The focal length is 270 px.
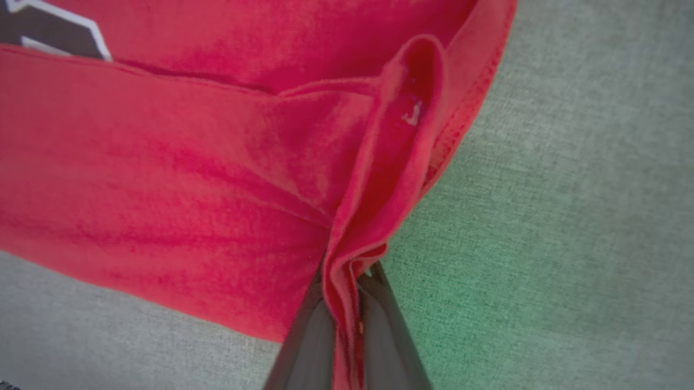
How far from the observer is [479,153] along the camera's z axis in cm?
8.5

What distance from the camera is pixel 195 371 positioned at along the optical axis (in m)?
0.12

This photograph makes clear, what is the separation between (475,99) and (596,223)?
59 mm

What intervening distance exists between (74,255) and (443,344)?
14.9 centimetres

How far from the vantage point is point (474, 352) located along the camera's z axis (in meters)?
0.10

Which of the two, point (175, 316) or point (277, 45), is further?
point (175, 316)

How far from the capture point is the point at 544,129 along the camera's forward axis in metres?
0.08

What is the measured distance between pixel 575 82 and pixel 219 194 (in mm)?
120

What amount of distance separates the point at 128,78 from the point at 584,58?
14.5cm

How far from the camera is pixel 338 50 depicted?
80mm

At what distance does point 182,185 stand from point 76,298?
88 mm

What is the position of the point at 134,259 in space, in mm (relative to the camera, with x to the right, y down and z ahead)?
(-81, 25, 100)

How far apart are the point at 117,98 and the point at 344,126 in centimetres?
7.8

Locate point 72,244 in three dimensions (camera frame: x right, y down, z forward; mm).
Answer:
(-107, 20, 101)

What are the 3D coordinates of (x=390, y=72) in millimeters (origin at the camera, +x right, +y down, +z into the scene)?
(13, -35, 78)

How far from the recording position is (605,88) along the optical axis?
79 mm

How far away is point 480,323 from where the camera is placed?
0.10m

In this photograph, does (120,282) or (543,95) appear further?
(120,282)

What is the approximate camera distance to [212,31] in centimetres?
8.3

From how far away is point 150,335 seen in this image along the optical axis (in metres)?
0.12
